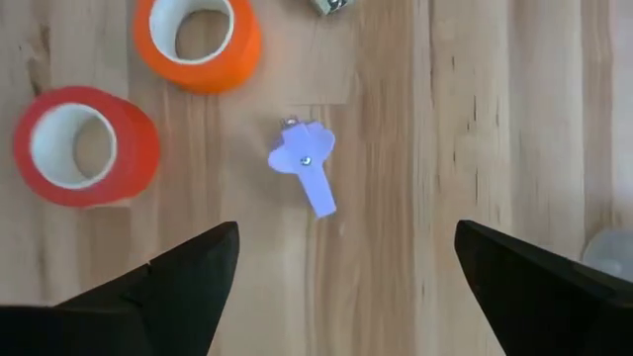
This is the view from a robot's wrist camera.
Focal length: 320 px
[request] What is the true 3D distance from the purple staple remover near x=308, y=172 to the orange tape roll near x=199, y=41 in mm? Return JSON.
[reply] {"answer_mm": 106}
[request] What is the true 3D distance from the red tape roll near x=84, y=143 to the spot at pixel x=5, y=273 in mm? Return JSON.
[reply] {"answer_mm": 89}
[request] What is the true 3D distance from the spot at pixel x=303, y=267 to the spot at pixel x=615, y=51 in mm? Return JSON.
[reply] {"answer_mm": 225}
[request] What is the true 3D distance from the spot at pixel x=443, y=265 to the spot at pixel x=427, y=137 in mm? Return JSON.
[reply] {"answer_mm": 76}
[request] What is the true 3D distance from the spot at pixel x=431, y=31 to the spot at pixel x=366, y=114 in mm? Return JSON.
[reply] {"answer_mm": 63}
